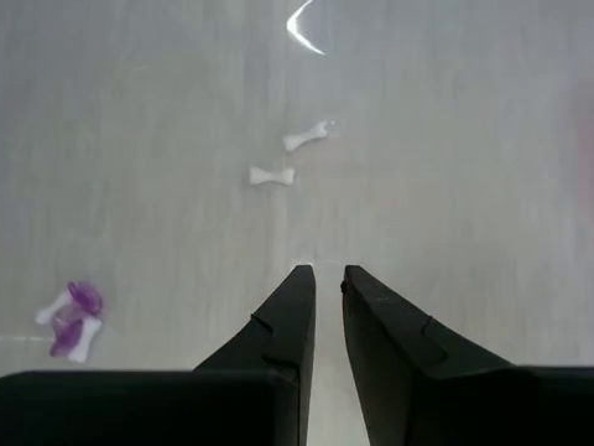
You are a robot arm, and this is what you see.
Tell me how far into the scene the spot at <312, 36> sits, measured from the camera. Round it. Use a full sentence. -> The distance from the camera to the spot at <312, 36> is 23 cm.
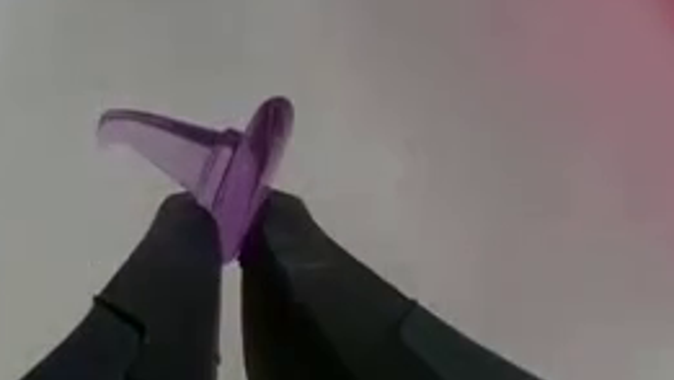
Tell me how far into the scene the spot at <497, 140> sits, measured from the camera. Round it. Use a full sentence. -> The distance from the camera to the spot at <497, 140> is 24 cm.
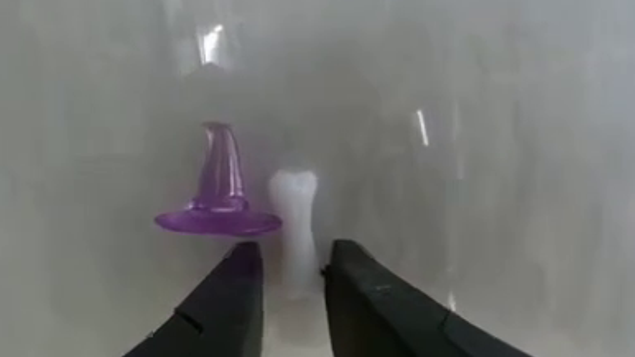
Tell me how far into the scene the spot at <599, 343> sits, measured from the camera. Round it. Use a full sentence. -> The distance from the camera to the spot at <599, 343> is 11 cm.
